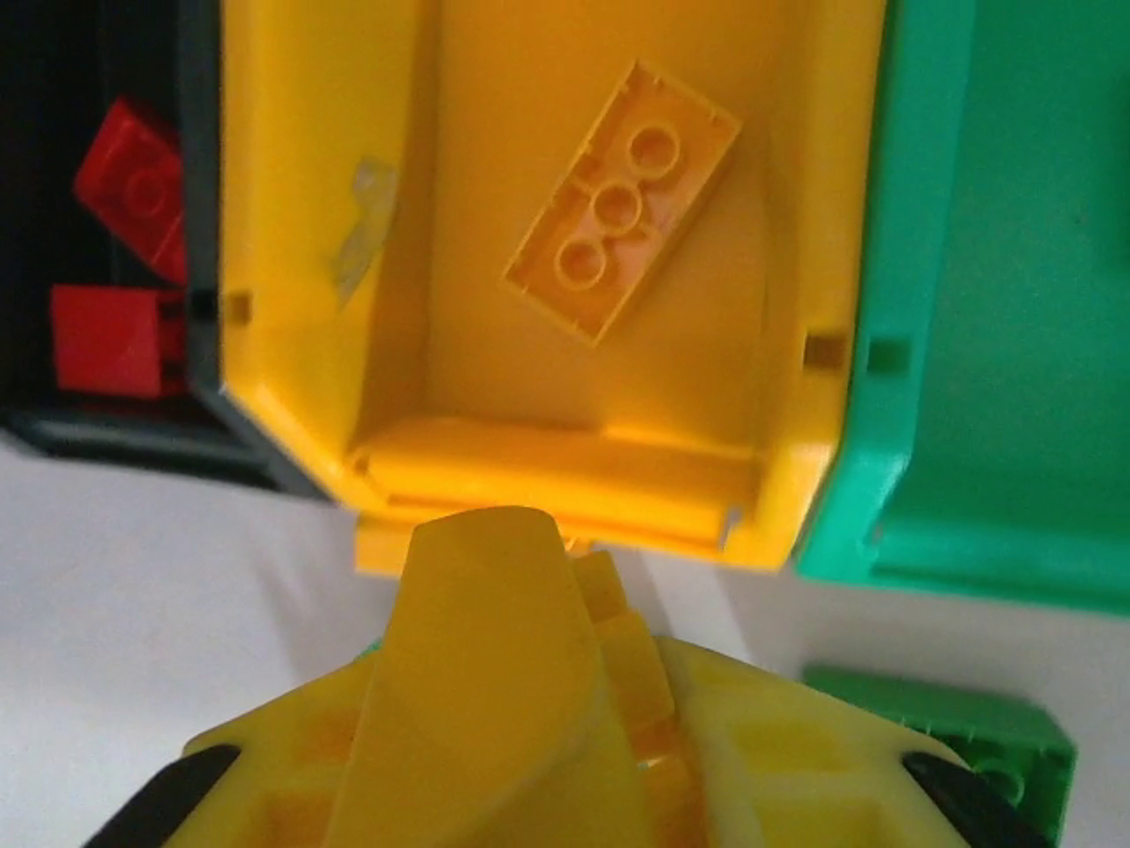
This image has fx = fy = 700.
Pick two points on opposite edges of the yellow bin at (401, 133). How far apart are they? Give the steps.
Actual size ≈ 12.1 cm
Edge pixels: (221, 285), (857, 285)
Size in pixels = 857 − 221 = 636 px
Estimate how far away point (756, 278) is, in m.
0.187
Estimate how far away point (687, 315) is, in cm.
19.3
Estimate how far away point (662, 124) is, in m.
0.166
